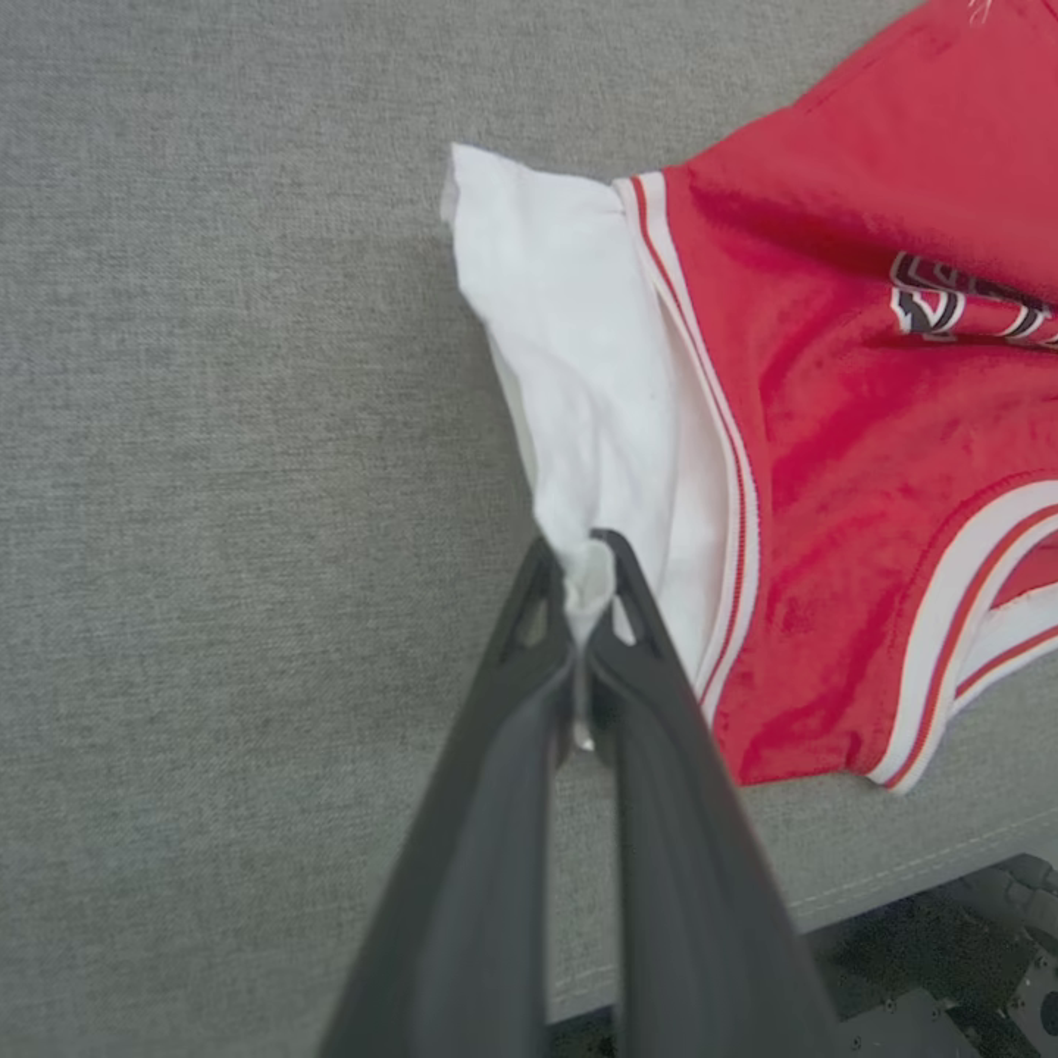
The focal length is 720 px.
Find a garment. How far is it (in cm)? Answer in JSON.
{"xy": [925, 369], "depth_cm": 22.6}
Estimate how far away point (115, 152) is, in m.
0.170
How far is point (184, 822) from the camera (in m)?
0.153
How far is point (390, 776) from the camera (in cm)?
16.8
